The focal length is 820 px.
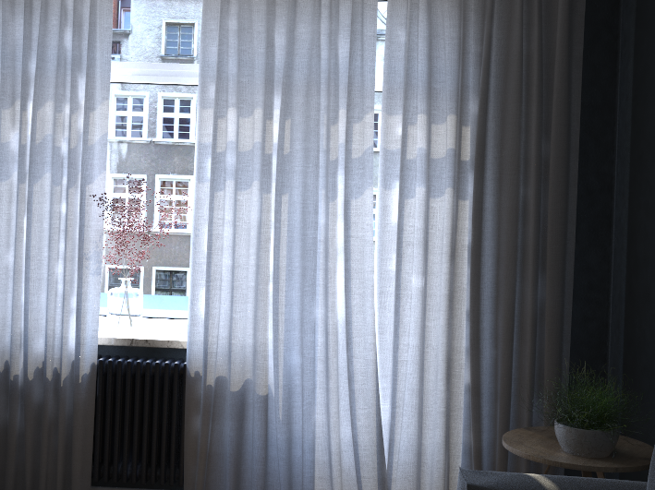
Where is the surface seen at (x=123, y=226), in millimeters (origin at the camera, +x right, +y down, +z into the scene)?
(-991, -90, 3963)

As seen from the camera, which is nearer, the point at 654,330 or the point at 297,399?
the point at 654,330

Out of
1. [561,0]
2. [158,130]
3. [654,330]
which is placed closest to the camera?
[654,330]

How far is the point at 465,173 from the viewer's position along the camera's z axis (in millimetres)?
3859

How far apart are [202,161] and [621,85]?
208 centimetres

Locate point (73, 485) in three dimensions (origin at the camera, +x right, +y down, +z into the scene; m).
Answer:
(-1.21, 1.15, 3.93)

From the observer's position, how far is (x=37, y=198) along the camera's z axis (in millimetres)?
3909

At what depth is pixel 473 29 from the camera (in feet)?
12.8

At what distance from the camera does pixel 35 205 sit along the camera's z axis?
390 cm

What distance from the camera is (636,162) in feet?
12.4

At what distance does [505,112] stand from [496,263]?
72 centimetres

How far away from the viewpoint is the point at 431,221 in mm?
3871

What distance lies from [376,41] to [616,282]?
1725mm

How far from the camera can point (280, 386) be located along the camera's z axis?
388 cm

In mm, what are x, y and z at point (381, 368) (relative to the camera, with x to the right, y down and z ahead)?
(255, 588, 3925)

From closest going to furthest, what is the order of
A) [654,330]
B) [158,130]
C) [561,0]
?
[654,330] → [561,0] → [158,130]

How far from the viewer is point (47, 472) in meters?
3.95

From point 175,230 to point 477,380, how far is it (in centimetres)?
173

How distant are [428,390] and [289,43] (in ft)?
5.80

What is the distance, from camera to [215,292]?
3.89 m

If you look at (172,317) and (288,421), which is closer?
(288,421)

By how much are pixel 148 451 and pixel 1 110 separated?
1800mm
